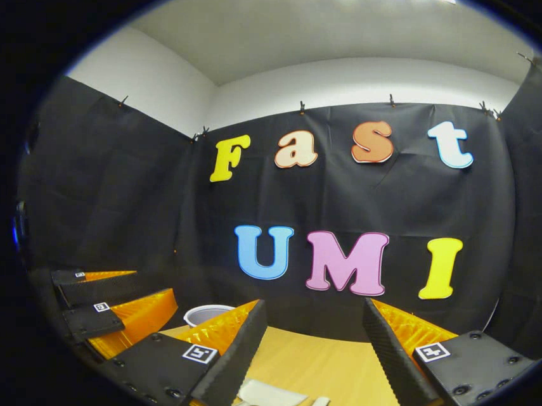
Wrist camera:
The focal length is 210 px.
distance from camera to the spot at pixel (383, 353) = 6.4 cm.
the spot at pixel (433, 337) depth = 5.0 cm.
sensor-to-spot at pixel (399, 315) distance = 8.3 cm.
